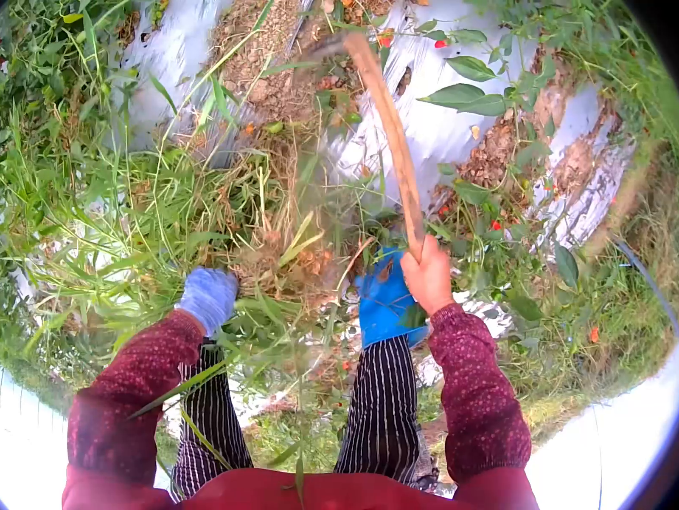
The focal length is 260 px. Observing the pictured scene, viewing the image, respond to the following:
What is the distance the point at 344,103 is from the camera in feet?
1.480

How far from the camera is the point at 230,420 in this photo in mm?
385

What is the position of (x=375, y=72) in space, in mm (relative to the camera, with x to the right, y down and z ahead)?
(55, -246, 290)

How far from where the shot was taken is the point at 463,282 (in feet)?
1.411

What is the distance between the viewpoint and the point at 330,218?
1.671ft

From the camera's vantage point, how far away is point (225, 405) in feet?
1.293

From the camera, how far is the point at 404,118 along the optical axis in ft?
1.407

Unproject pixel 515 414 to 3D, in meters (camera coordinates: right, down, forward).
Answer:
(0.213, 0.185, 0.210)

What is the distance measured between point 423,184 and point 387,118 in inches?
8.42

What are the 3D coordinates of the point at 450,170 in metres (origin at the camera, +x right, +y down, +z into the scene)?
(0.216, -0.160, 0.452)

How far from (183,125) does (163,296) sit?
0.314m

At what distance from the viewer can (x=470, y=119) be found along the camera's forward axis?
15.71 inches

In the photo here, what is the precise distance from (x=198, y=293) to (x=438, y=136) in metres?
0.485

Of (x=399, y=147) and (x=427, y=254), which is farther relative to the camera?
(x=427, y=254)

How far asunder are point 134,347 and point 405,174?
0.441 meters

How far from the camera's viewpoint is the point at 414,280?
0.389m

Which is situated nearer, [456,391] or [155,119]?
[456,391]

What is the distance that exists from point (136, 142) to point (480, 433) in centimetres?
73.1

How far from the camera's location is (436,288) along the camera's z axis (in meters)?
0.360

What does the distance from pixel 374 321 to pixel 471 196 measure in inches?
11.74
